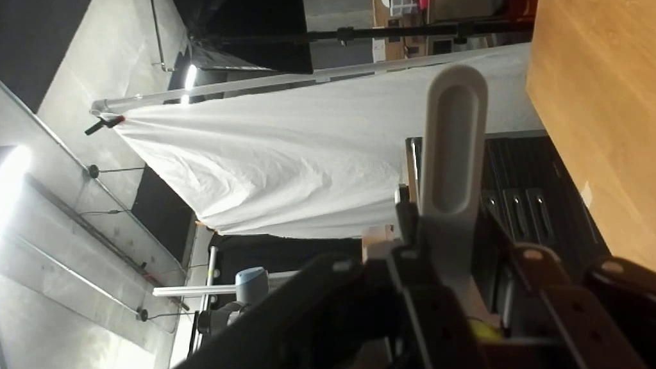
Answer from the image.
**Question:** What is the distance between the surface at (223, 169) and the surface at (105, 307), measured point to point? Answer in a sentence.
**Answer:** The surface at (223, 169) and the surface at (105, 307) sit about 3062 mm from each other.

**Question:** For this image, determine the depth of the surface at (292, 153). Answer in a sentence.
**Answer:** Relative to the camera, the surface at (292, 153) sits at a depth of 2276 mm.

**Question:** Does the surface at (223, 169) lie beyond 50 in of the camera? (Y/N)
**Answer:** Y

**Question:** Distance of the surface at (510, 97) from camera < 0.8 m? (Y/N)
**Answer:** N

